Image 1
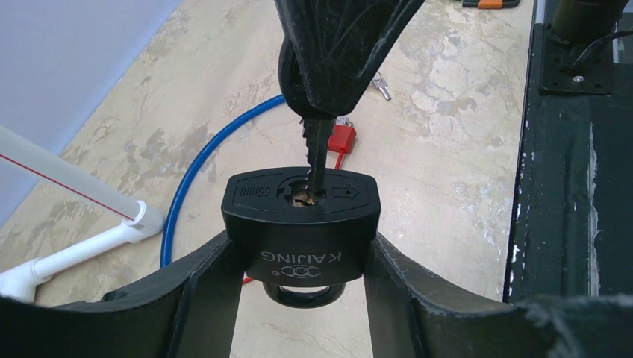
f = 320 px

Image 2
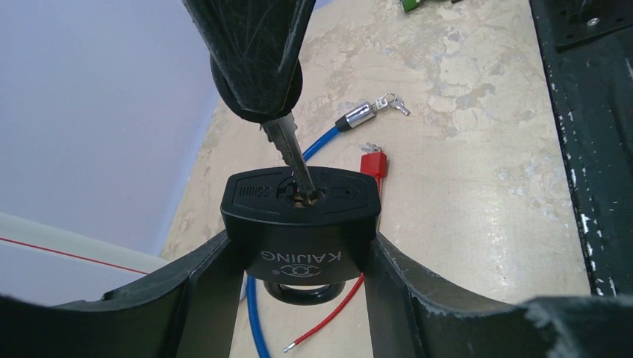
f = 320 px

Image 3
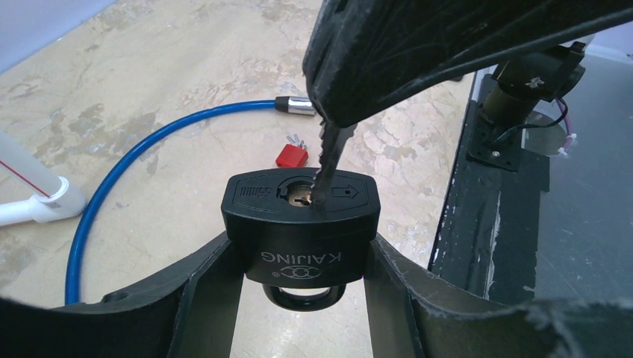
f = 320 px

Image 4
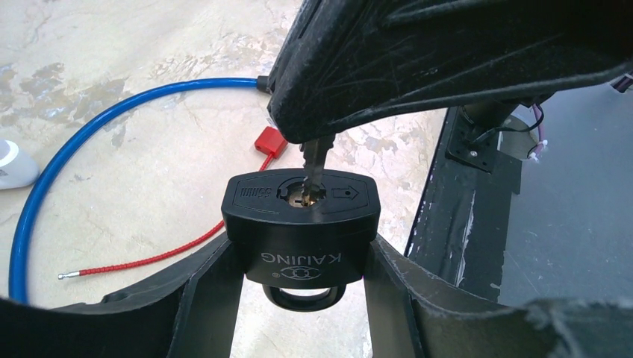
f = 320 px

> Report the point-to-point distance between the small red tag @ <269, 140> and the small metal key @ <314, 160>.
311 mm
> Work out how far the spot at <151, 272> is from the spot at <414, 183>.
327 mm
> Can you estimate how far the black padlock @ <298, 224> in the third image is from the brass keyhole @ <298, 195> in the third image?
14 mm
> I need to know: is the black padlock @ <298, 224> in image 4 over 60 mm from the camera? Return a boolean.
true
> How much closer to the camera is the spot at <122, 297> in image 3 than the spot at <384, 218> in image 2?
328 mm
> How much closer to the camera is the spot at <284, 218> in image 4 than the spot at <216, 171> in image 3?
318 mm
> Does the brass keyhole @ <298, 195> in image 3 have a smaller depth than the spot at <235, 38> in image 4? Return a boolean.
true
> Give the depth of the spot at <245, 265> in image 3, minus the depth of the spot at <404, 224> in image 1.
-223 mm
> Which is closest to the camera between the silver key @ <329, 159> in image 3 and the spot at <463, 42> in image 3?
the spot at <463, 42> in image 3
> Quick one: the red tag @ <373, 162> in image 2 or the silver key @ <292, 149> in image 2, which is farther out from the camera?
the red tag
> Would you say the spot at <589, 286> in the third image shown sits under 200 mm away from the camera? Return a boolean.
false
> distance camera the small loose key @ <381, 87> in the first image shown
449 mm
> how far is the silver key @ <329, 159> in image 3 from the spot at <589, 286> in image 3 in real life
414 mm
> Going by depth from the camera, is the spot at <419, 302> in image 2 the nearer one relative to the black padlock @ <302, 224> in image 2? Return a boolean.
true
